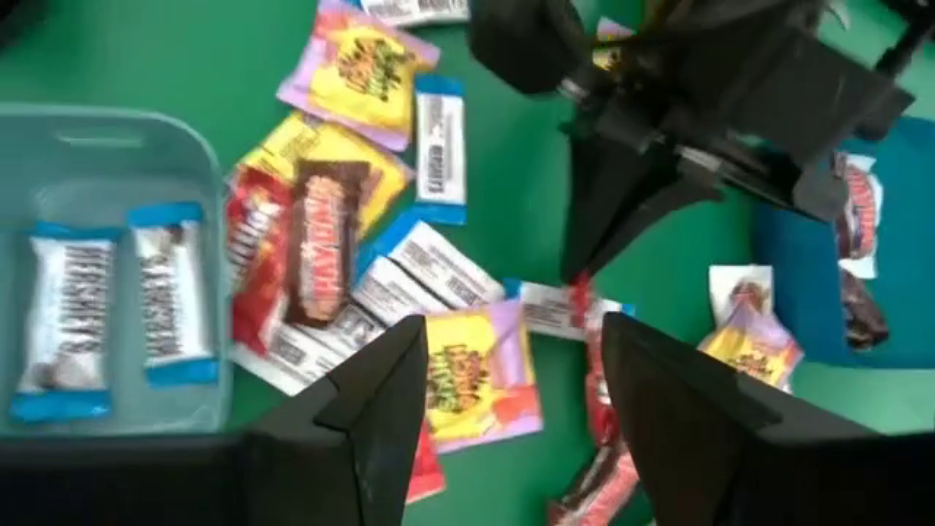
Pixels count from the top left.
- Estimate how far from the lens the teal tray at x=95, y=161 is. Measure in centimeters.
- 22.7 centimeters
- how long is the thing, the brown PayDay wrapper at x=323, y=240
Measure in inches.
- 3.7 inches
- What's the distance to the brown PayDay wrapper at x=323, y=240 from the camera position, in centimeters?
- 24.5 centimeters
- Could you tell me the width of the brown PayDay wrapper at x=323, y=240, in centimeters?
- 3.2 centimeters
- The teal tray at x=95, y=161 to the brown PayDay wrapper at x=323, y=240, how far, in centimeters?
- 11.3 centimeters
